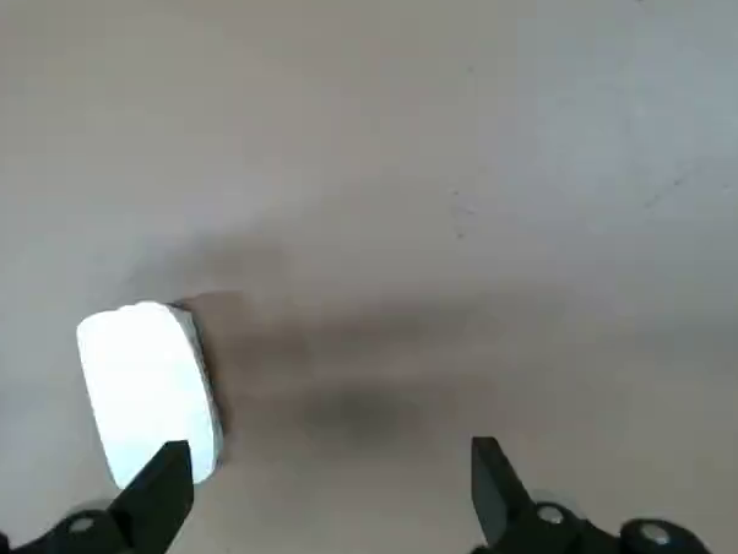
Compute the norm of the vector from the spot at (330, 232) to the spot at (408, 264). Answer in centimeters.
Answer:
approx 6.4 centimeters
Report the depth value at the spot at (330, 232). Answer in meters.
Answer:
Roughly 0.355 meters.
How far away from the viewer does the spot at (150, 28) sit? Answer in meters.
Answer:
Close to 0.386 meters.
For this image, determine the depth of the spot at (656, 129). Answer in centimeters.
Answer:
Its depth is about 28.6 centimeters.
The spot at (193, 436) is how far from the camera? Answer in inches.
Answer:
Roughly 14.6 inches.
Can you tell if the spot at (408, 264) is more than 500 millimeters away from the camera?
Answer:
No
